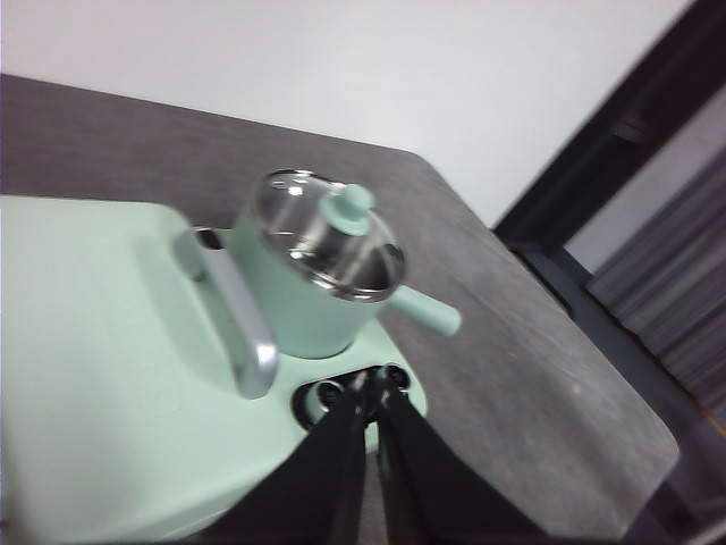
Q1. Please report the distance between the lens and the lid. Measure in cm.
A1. 44.5

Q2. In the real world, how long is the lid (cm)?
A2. 15.3

